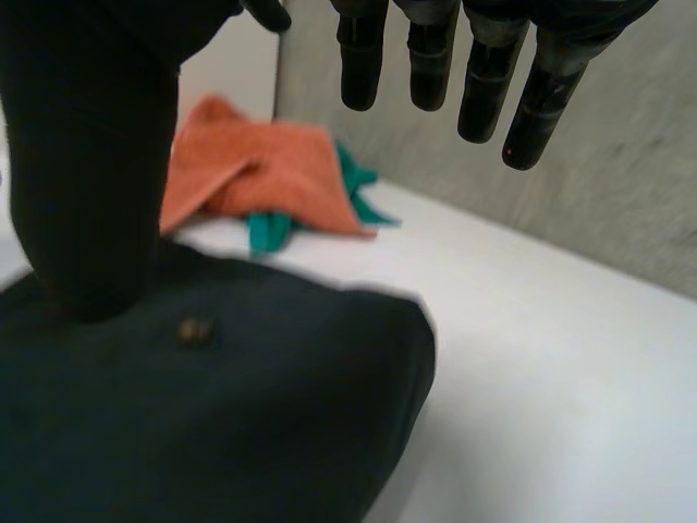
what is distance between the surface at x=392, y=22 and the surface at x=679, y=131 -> 455 mm
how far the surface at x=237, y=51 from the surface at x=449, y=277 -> 641 mm
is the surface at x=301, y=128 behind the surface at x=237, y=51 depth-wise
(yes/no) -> no
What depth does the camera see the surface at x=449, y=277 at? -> 463 mm
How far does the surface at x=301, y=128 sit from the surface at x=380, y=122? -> 236 mm
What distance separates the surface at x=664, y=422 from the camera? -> 306 mm
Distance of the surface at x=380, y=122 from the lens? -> 782 mm
